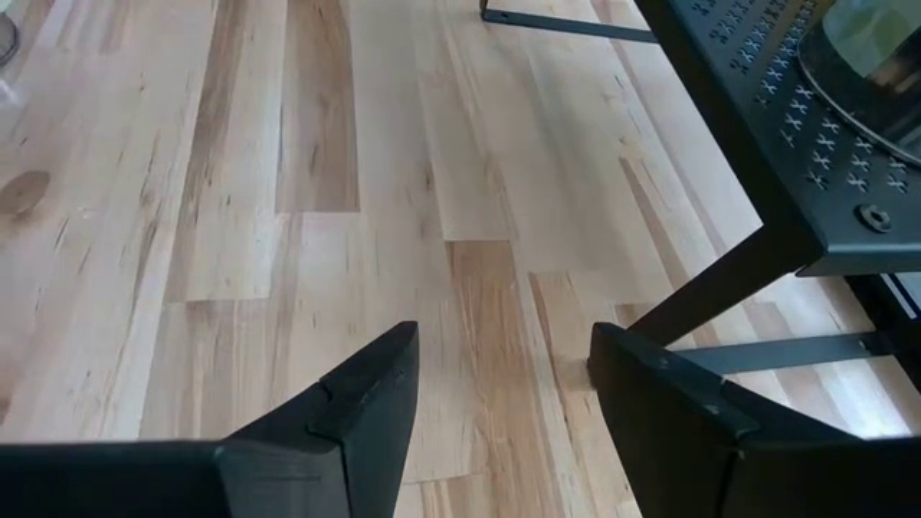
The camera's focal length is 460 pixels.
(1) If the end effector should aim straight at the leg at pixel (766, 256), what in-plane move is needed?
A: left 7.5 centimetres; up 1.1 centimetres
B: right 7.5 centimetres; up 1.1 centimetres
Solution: B
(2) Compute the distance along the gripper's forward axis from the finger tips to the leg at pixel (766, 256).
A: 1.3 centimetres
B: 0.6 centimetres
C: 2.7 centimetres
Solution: C
